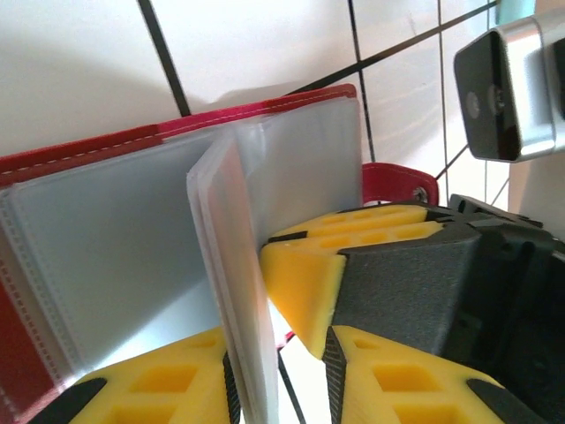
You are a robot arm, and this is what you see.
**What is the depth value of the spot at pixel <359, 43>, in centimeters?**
It's 16.7 centimeters away.

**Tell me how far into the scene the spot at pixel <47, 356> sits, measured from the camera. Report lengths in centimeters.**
8.7 centimeters, roughly.

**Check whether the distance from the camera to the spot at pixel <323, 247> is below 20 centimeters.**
Yes.

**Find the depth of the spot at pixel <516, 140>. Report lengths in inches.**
4.3 inches, roughly.

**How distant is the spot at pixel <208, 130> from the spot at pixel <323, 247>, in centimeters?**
Around 5.2 centimeters.

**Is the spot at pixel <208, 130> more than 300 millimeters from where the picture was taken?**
No.

